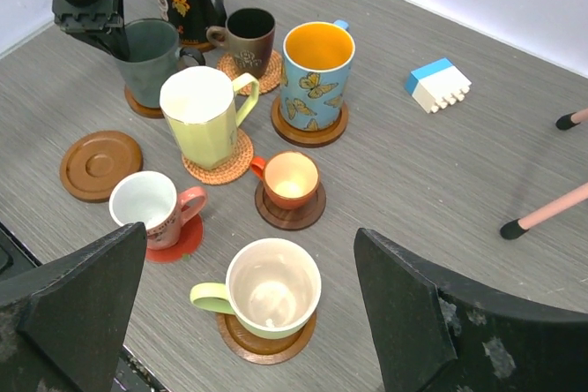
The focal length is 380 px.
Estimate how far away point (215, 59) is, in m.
0.61
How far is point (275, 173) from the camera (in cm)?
43.7
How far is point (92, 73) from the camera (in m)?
0.60
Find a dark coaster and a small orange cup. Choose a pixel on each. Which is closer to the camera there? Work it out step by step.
Dark coaster: at (102, 158), depth: about 51.8 cm
Small orange cup: at (289, 173), depth: about 43.7 cm
Compare the depths: 43.7 < 51.8
Answer: small orange cup
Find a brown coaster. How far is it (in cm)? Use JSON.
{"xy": [261, 350], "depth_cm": 39.6}
